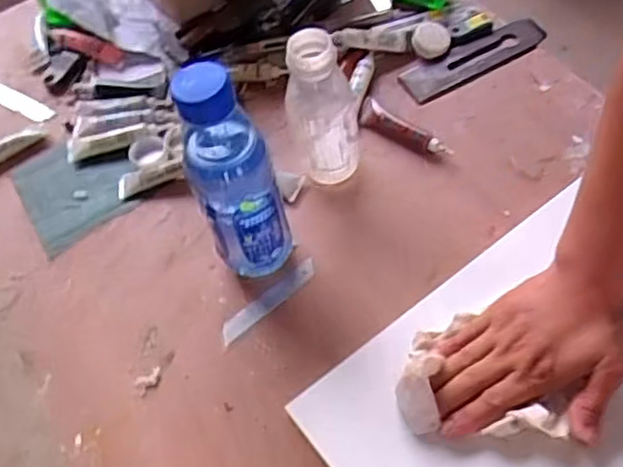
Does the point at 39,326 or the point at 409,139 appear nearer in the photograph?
the point at 39,326

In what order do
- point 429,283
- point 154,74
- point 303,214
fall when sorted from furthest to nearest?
point 154,74 > point 303,214 > point 429,283

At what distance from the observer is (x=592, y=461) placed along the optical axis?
44.5 cm

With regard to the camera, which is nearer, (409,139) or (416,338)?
(416,338)

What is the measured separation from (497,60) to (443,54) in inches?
2.28

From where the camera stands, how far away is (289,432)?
0.499 metres

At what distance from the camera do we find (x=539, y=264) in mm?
528

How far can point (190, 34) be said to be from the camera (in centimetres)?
76.4

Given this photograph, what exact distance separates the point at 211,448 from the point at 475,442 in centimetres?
19.7

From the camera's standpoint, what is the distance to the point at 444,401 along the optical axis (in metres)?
0.467

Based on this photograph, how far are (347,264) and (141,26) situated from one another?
418 millimetres

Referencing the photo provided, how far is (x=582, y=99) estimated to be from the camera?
0.655 meters

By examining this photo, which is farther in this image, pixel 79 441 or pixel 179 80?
pixel 79 441

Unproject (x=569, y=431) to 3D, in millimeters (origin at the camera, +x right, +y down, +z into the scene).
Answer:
(175, 134, 439)

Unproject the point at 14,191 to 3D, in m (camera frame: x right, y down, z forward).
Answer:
(-0.291, -0.041, 0.676)

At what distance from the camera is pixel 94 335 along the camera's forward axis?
57.2 centimetres

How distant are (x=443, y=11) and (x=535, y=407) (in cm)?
47.0

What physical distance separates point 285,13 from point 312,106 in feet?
0.711

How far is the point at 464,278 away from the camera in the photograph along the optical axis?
54.0cm

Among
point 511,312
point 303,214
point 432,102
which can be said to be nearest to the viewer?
point 511,312

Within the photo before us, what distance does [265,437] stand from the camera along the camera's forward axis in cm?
50.2

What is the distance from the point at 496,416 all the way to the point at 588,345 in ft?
0.262

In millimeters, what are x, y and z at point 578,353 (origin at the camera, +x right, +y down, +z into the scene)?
(184, 83, 447)
